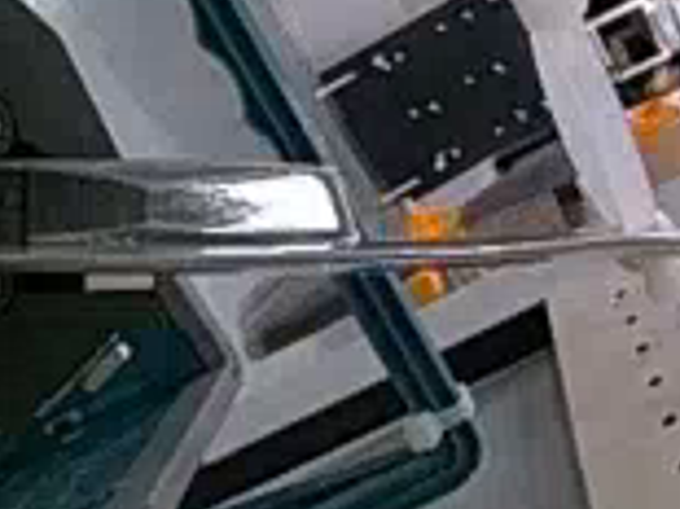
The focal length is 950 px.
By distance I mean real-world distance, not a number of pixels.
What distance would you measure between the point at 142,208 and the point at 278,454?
1.461 ft

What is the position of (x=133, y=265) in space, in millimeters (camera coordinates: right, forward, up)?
(-24, 123, -1)

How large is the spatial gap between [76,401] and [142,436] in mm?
61

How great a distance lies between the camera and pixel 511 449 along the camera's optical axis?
0.451 metres

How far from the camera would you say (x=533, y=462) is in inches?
16.99

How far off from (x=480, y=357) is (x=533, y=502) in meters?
0.122

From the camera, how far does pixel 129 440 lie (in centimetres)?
36.7

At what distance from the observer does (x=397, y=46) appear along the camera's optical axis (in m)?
4.423

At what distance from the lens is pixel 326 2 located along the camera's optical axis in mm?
4468

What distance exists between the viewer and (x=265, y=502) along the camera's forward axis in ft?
0.852

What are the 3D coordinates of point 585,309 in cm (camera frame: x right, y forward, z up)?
(12.3, 46.4, -2.8)

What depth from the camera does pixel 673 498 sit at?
316mm

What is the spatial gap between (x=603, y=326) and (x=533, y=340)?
7.2cm

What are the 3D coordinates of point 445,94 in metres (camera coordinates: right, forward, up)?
(0.508, 4.494, 0.763)

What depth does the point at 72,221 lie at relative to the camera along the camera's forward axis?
0.123 meters

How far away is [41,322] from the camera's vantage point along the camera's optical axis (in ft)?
0.419
